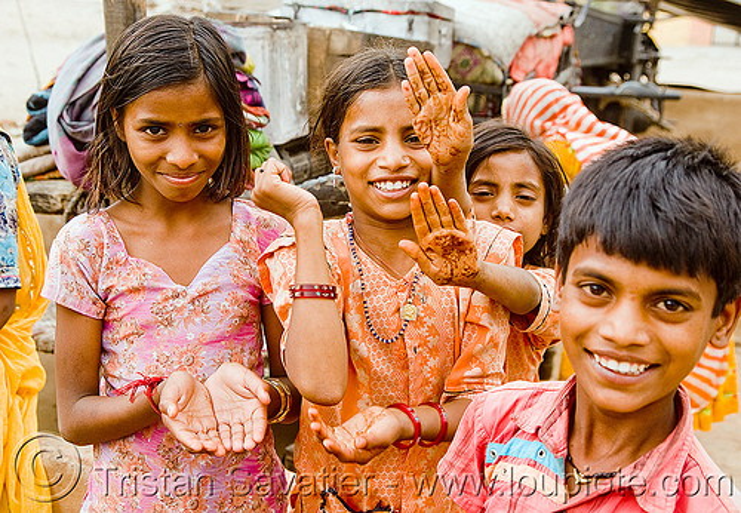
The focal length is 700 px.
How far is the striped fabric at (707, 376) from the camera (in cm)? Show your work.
Opposite edges: (733, 341), (691, 400)
Actual size ~ 28.5 cm
Size in pixels = sqrt((733 - 691)**2 + (400 - 341)**2) = 72 px
Distance from the camera = focal length * actual size / size in pixels = 700 * 28.5 / 72 = 277.1 cm
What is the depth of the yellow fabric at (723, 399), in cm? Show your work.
Opposite edges: (736, 361), (695, 429)
Actual size ~ 33.1 cm
Size in pixels = sqrt((736 - 695)**2 + (429 - 361)**2) = 79 px
Distance from the camera = focal length * actual size / size in pixels = 700 * 33.1 / 79 = 293.3 cm
